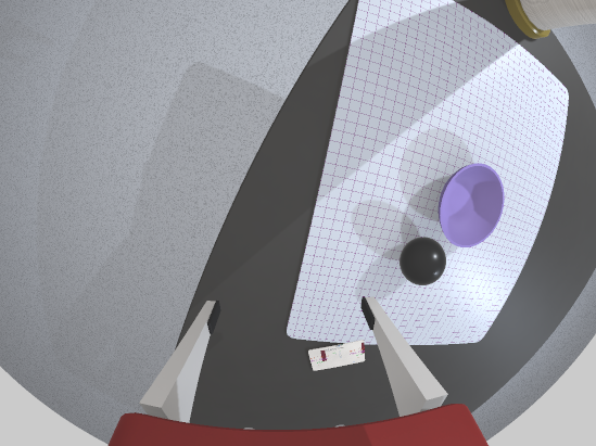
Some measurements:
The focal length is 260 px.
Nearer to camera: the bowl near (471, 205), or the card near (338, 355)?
The bowl
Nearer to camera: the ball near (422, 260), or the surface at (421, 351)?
The ball near (422, 260)
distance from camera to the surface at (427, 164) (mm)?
Roughly 265 millimetres
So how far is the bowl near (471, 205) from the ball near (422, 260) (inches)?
Roughly 4.5 inches
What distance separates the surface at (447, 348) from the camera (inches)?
Roughly 14.9 inches
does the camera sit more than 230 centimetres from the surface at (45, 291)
No
